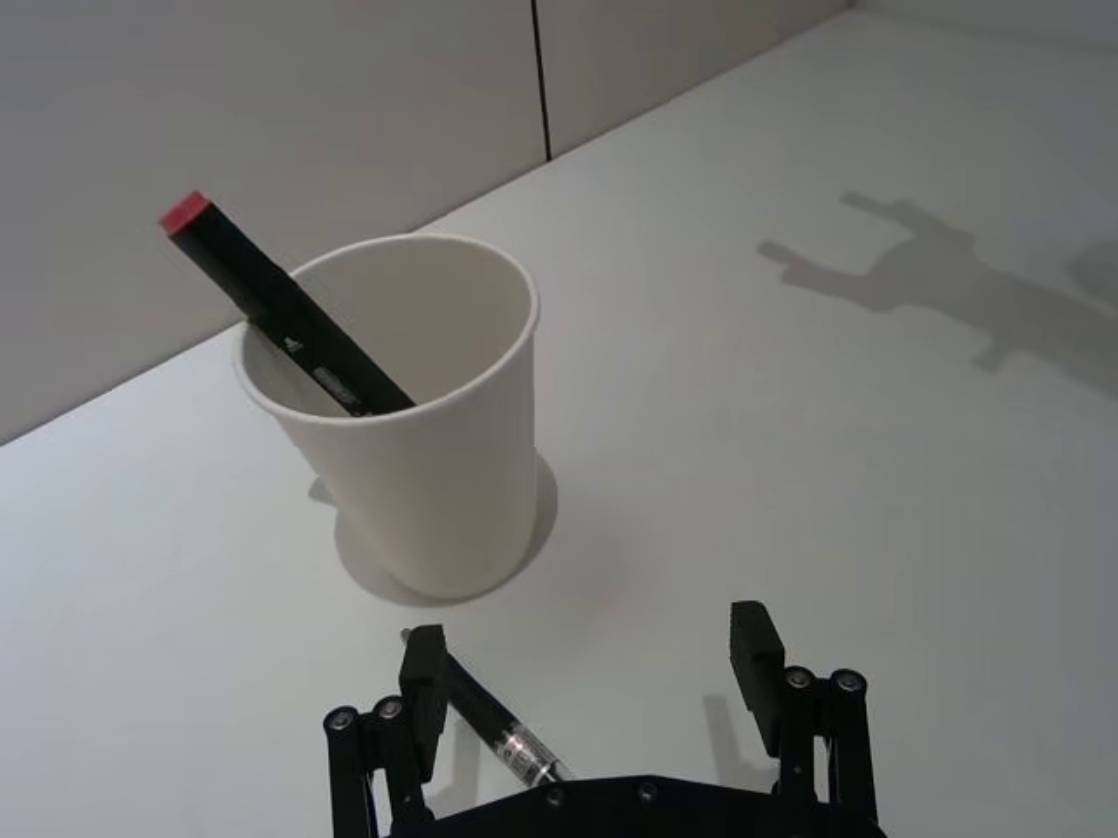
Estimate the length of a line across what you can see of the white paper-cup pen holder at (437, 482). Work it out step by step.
Real size ≈ 12.2 cm
Edge pixels: (329, 253), (533, 533)
Apparent size = √((533 − 329)² + (533 − 253)²) = 346 px
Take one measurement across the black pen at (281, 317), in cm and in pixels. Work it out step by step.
Real size ≈ 1.8 cm
Edge pixels: (264, 335), (306, 293)
Apparent size = √((306 − 264)² + (335 − 293)²) = 59 px
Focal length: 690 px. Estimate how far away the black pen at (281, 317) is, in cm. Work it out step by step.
Depth = focal length × real size ÷ apparent size = 690 × 1.8 ÷ 59 = 21.1 cm
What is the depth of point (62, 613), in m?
0.268
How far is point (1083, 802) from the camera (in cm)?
19.9
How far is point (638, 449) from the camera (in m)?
0.298
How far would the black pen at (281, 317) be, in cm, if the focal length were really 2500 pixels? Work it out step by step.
Depth = focal length × real size ÷ apparent size = 2500 × 1.8 ÷ 59 = 76.3 cm
